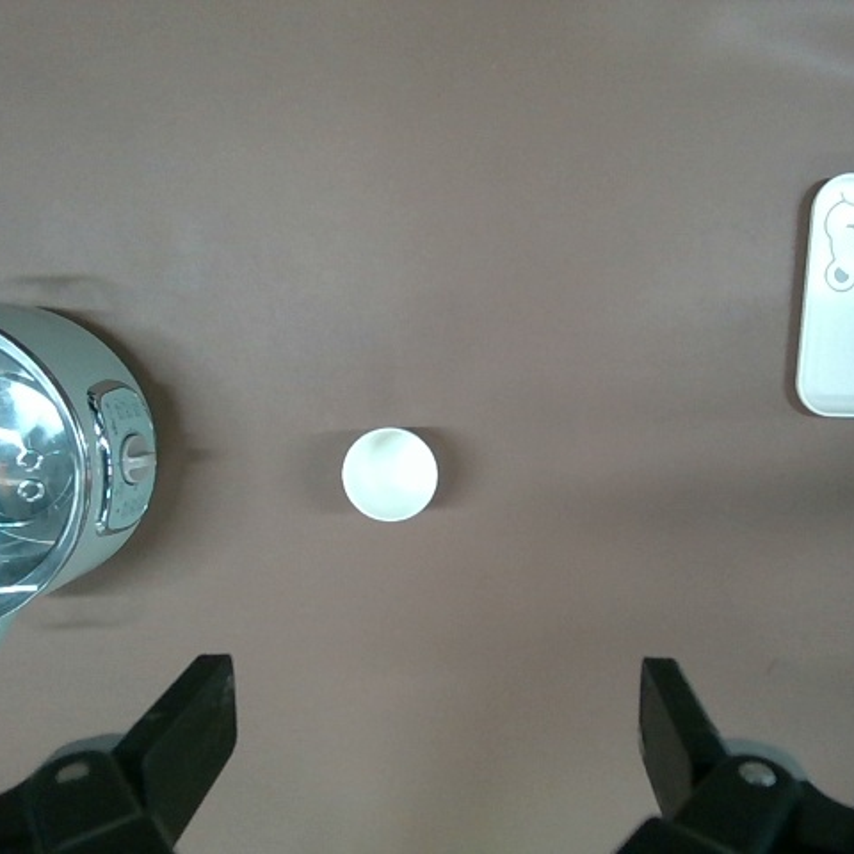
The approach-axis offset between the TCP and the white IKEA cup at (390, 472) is 15.8 in.
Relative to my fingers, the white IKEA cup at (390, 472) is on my left.
